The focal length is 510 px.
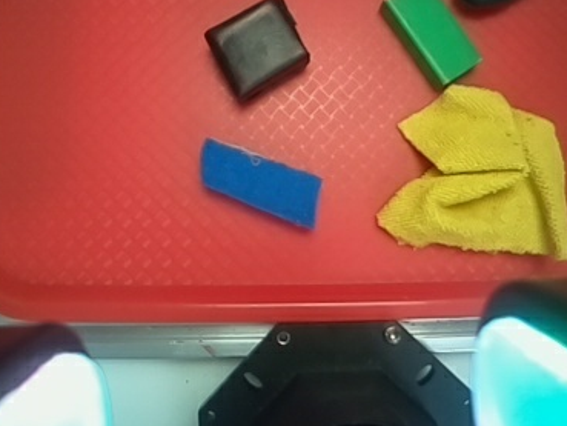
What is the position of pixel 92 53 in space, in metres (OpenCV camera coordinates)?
(-0.115, -0.096, 0.299)

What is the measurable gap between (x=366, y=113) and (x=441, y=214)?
7.4cm

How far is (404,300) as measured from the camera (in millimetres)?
284

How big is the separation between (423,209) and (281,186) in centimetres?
7.9

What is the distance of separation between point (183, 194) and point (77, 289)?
0.082 metres

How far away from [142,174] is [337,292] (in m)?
0.132

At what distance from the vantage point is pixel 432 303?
28.3 cm

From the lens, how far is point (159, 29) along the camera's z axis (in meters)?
0.299

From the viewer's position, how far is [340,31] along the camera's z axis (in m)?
0.298

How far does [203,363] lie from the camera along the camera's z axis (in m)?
0.300

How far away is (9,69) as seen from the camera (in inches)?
11.80

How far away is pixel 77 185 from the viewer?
0.298m

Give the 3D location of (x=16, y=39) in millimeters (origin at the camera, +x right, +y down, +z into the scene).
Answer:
(-164, -105, 300)

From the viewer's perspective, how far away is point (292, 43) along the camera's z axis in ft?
0.914

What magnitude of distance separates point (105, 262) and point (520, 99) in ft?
0.869

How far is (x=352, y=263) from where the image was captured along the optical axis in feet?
0.970

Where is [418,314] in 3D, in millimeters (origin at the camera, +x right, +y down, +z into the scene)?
(75, 57, 284)

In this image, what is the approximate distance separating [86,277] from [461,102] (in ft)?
0.780
